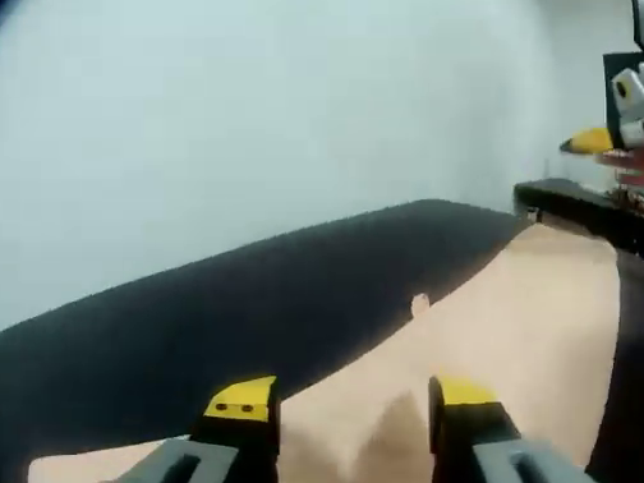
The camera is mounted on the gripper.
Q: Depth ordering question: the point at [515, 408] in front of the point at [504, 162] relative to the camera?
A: Yes
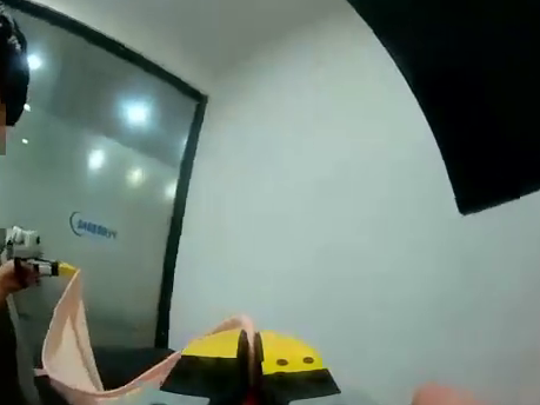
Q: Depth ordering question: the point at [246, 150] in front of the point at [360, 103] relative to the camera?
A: No
